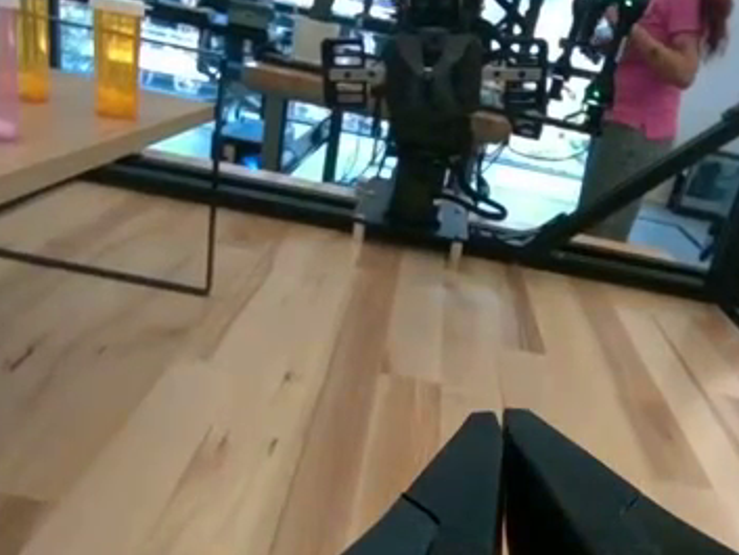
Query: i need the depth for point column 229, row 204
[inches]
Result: 30.1 inches
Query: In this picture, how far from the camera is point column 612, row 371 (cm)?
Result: 53.6 centimeters
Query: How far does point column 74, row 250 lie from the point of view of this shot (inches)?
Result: 23.1 inches
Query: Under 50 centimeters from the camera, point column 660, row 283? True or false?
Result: false
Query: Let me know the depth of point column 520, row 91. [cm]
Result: 57.5 centimeters
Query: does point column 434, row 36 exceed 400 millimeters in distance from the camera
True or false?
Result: true
